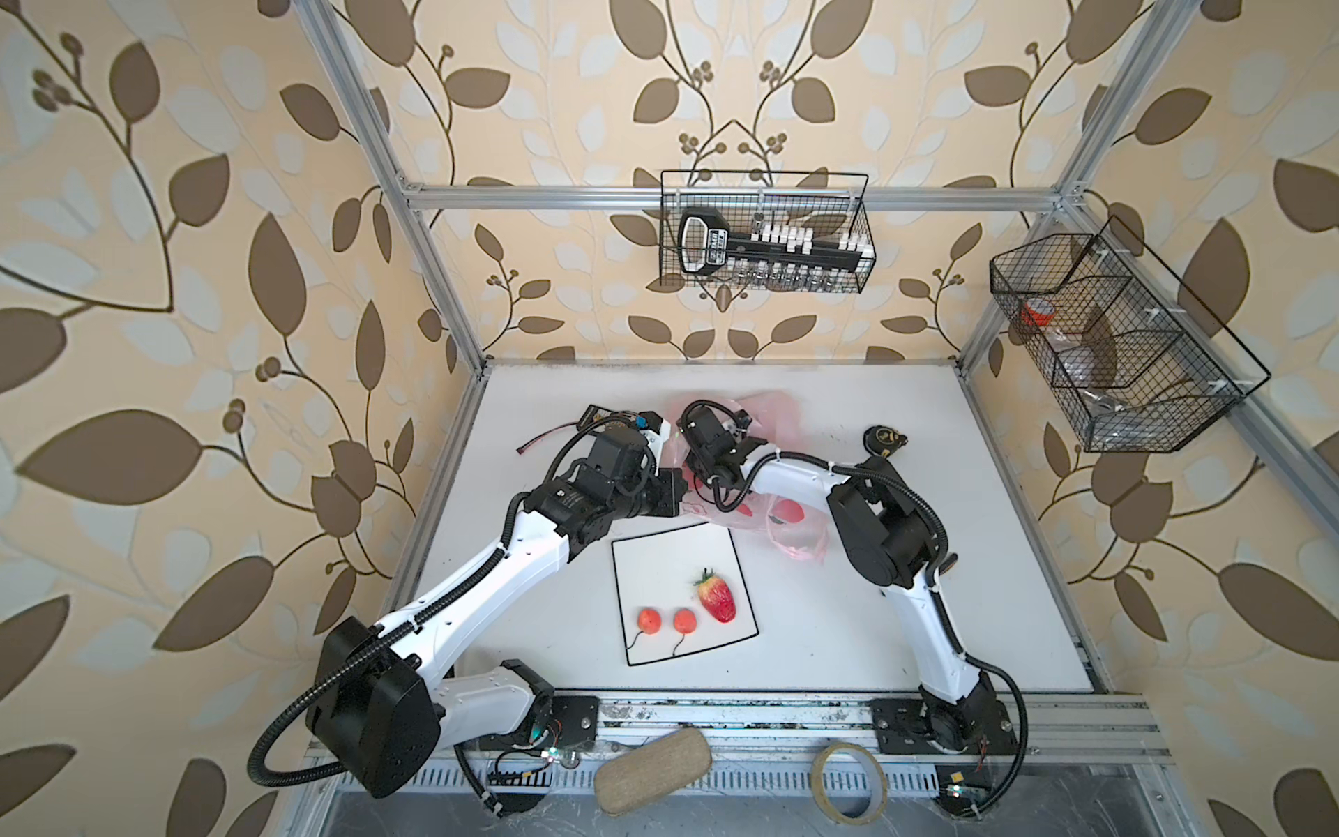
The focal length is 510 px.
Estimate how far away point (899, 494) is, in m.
0.602
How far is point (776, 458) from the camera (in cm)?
70.3
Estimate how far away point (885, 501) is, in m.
0.630
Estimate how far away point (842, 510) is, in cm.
57.1
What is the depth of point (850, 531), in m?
0.576
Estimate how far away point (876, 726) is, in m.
0.748
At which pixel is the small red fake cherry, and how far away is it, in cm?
(685, 620), 81.5 cm
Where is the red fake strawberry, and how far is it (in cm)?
(717, 599), 82.8 cm
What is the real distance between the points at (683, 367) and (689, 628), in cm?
62.3
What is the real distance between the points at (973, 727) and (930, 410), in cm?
66.6
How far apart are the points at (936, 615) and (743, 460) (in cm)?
30.7
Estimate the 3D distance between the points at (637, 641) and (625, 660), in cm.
3.2
